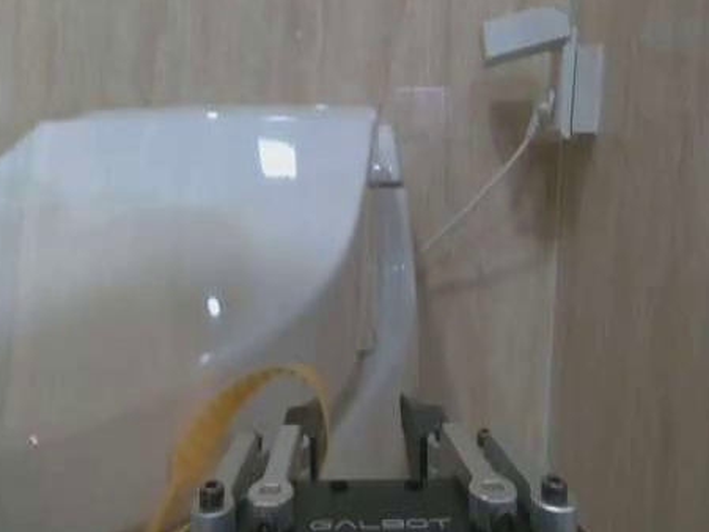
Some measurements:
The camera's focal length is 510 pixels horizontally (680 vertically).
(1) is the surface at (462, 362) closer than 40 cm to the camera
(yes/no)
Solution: No
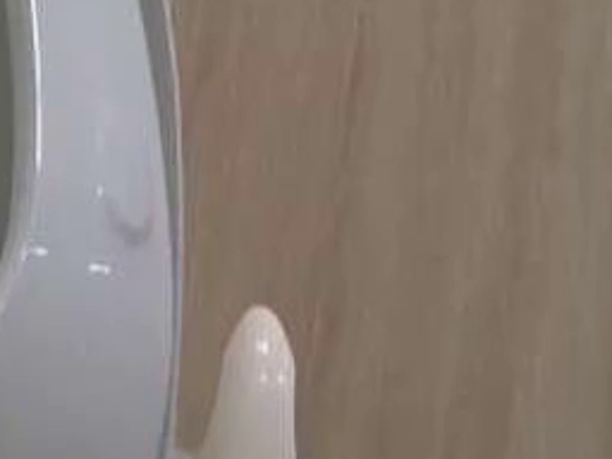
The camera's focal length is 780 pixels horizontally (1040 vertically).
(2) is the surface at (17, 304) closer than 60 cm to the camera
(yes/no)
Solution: Yes
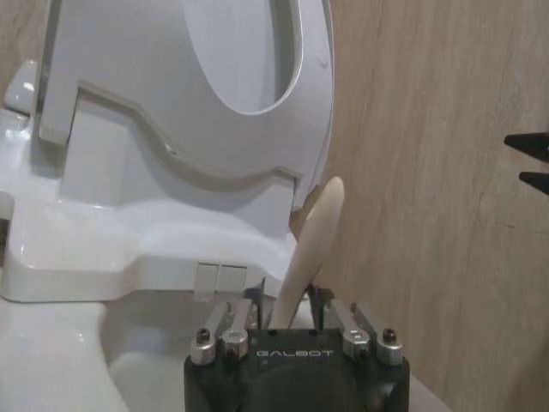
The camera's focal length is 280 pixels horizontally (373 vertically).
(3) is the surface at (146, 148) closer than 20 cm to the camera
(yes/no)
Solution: No
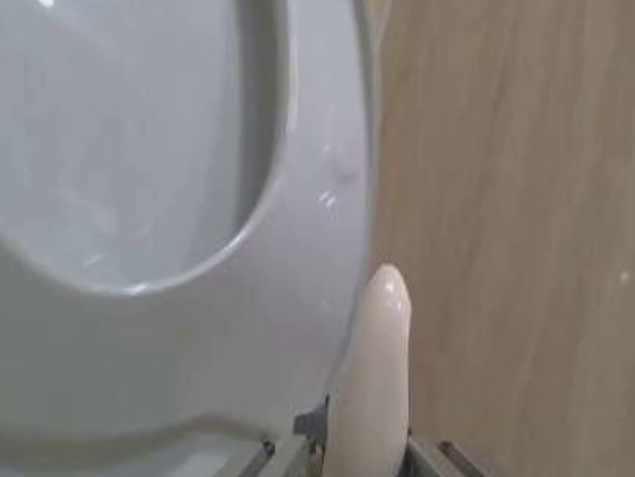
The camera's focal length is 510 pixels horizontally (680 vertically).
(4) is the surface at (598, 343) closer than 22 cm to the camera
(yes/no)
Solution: No
